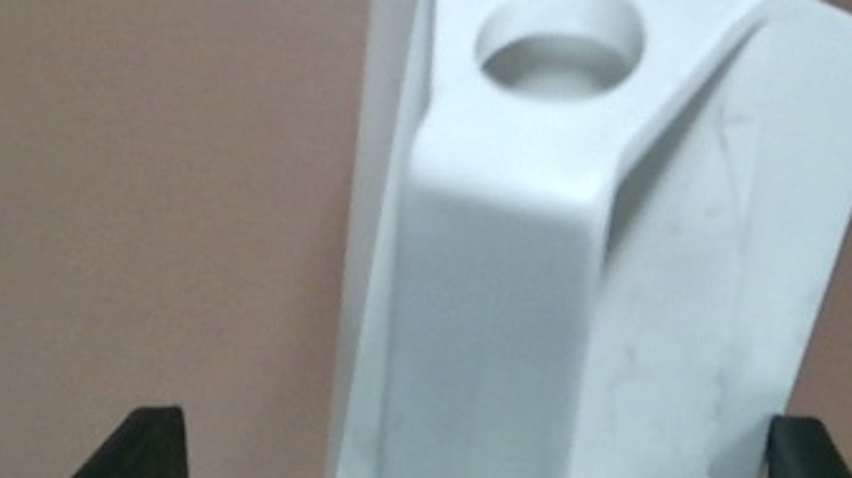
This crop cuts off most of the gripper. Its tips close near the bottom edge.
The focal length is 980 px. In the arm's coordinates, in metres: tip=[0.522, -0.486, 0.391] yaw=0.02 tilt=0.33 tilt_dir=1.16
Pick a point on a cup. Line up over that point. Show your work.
Cup: pixel (577, 367)
Where the gripper would land: (474, 470)
Offset right in the picture: about 0.008 m
Offset up in the picture: about 0.019 m
Picture right, in the arm's axes = (cos(yaw), sin(yaw)) = (cos(0.02), sin(0.02)) = (1.000, 0.020)
Picture up, in the arm's axes = (-sin(yaw), cos(yaw)) = (-0.020, 1.000)
Move = offset right * picture right + offset up * picture up = 0.008 * (1.000, 0.020) + 0.019 * (-0.020, 1.000) = (0.008, 0.019) m
Target = tip + move = (0.522, -0.486) + (0.008, 0.019) = (0.530, -0.467) m
Length of the move = sqrt(0.008^2 + 0.019^2) = 0.021 m
Lined up before moving (within 0.02 m)? 0.021 >= 0.02, so no
